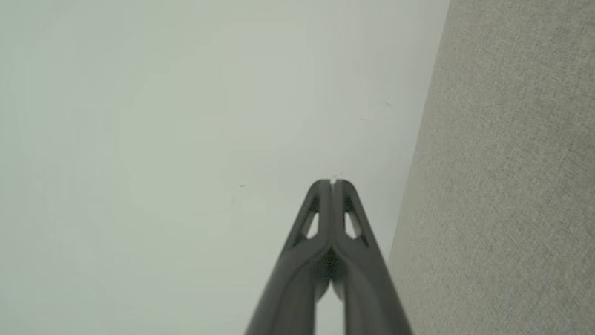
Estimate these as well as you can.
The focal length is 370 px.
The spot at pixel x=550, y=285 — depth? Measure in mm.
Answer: Estimated at 170 millimeters.
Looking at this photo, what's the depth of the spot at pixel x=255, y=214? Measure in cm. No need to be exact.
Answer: Roughly 73 centimeters.
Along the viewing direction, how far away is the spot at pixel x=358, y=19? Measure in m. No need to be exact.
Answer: Roughly 0.54 meters.
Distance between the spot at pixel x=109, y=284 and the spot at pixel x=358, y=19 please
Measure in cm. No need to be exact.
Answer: roughly 69 centimeters
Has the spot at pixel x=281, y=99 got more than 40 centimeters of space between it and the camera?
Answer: Yes
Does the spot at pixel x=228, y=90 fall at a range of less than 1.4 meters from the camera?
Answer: Yes
